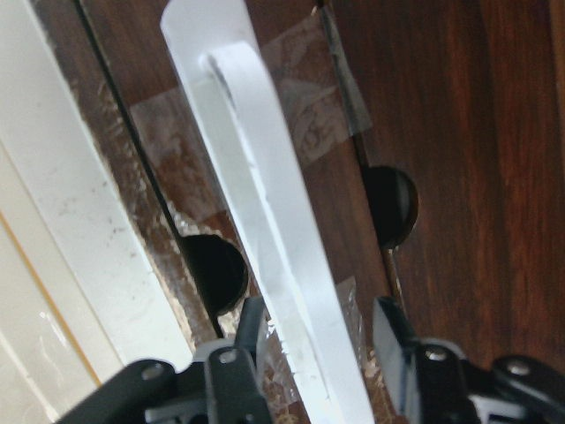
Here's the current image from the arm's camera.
[request] Is the spot at (527, 316) nearer the camera than the spot at (324, 291), or is it the reverse?
[reply] the spot at (324, 291)
[request] How far off is the spot at (448, 76) from whoever took this picture?
[reply] 16.1 cm
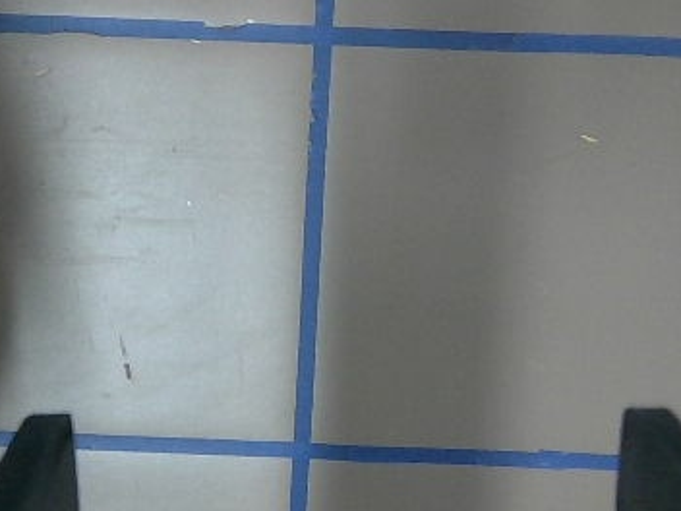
[request] How far off is the spot at (384, 289) from whoever took this picture?
[reply] 49.6 cm
